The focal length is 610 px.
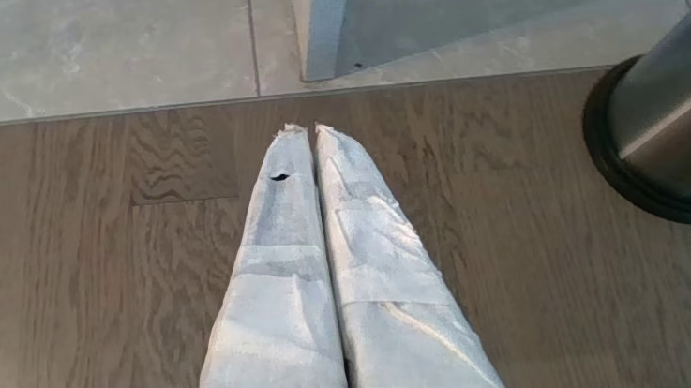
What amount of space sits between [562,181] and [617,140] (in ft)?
0.255

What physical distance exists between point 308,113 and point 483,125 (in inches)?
8.88

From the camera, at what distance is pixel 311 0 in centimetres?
65.8

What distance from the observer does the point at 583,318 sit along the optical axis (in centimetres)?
74.0

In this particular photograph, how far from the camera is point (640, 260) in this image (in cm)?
77.4

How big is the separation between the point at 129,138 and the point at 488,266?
0.470m

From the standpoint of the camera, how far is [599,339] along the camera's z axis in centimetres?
73.3

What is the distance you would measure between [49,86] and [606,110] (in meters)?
0.720

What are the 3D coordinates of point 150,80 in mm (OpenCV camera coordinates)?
(-264, -154, 792)

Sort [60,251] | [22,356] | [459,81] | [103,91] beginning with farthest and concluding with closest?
1. [459,81]
2. [103,91]
3. [60,251]
4. [22,356]

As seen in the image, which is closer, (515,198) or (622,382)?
(622,382)

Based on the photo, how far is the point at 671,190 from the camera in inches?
30.21

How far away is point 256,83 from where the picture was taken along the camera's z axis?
807mm

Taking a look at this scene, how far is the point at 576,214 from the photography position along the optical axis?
0.786m

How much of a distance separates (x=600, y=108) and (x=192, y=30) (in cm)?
54.2

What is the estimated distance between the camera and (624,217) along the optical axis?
791mm

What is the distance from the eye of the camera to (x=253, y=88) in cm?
80.4

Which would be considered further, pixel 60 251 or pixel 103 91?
pixel 103 91

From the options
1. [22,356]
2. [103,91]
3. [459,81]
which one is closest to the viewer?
[22,356]

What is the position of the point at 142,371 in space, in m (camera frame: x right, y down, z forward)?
(-0.226, 0.197, 0.653)

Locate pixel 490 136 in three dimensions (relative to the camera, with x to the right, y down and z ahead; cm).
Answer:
(18.1, -7.4, 81.4)

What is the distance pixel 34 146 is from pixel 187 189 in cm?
21.1

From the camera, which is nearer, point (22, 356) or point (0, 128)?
point (22, 356)
